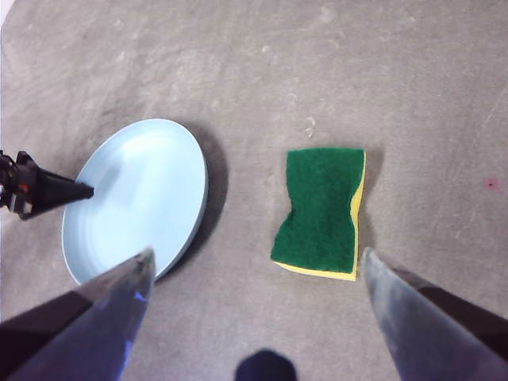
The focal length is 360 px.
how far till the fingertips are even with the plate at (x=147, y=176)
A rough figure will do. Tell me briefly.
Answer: 28 centimeters from the fingertips.
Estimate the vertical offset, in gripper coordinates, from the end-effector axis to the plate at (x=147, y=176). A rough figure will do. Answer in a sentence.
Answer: It's 6 centimeters down in the gripper's frame.
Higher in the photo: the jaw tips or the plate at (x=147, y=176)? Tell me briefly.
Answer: In the photo, the plate at (x=147, y=176) appears higher than the jaw tips.
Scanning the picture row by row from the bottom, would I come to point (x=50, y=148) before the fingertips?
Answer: No.
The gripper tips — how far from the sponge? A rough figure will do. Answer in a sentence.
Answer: The sponge is 15 centimeters away.
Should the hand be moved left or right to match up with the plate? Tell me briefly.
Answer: Left, judging by the image.
